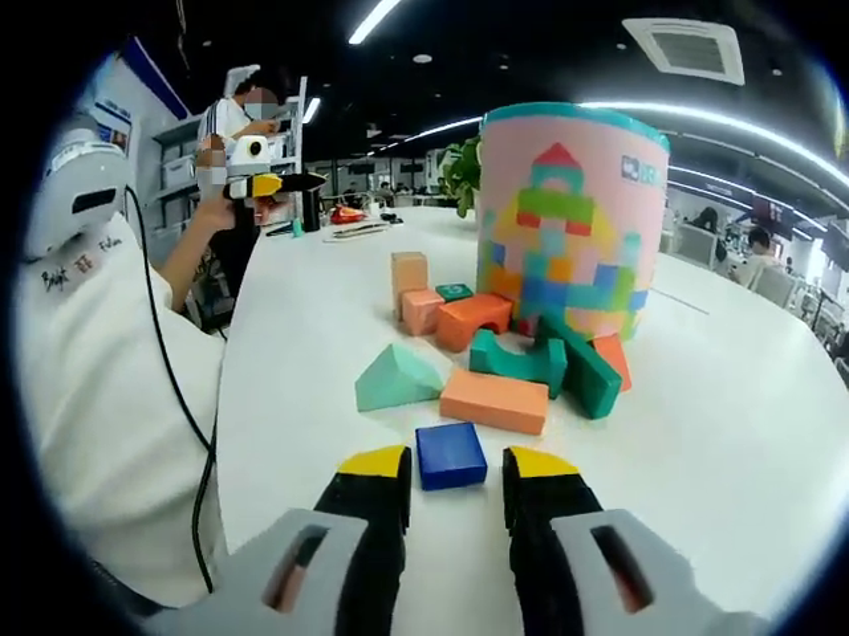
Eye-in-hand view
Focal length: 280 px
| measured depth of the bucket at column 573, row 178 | 0.168 metres |
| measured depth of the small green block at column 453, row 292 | 0.251 metres |
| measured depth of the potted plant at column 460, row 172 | 0.675 metres |
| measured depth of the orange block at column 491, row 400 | 0.147 metres |
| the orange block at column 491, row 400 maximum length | 0.058 metres |
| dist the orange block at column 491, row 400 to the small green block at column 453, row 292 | 0.127 metres |
